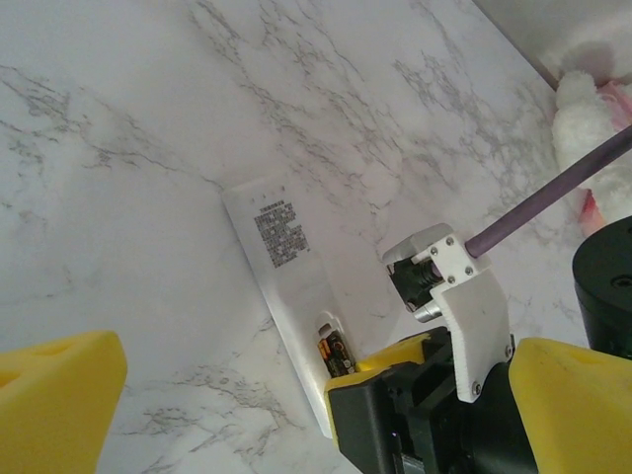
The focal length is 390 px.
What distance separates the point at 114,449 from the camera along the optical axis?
0.646ft

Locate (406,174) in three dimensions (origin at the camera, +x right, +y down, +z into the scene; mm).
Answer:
(86, -57, 363)

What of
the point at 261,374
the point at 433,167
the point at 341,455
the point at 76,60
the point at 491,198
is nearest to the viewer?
the point at 76,60

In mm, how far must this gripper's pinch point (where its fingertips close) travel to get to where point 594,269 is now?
83

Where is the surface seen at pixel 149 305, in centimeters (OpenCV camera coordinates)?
(-9.2, 3.9, 21.5)

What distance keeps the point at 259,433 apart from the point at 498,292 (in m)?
0.169

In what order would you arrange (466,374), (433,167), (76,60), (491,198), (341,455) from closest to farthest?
(466,374)
(76,60)
(341,455)
(433,167)
(491,198)

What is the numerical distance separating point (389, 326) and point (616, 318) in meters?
0.236

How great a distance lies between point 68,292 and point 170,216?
2.58 inches

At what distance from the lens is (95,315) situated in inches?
7.82

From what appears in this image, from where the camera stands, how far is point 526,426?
8.9cm

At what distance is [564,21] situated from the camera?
1.712 ft

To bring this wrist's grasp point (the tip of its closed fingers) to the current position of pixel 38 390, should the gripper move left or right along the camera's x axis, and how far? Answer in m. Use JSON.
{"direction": "left", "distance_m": 0.050}

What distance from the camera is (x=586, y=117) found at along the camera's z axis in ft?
1.517

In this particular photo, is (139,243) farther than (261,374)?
No

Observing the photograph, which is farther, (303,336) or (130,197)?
(303,336)

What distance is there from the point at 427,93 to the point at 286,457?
1.162 feet

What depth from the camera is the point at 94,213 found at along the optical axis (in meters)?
0.204

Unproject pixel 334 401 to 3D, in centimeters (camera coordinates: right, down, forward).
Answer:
(1.1, 9.1, 21.0)

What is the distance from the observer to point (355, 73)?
33.6 centimetres

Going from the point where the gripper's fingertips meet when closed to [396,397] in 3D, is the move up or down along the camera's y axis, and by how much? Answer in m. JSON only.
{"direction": "down", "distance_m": 0.048}

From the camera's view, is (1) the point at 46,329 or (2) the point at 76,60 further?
(2) the point at 76,60

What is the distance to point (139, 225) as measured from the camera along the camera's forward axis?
217 mm

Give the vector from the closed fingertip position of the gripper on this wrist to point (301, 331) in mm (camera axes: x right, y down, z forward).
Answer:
(-9, 32, 155)

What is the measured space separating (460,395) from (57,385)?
0.156 meters

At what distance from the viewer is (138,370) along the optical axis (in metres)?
0.208

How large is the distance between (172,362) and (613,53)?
0.713 meters
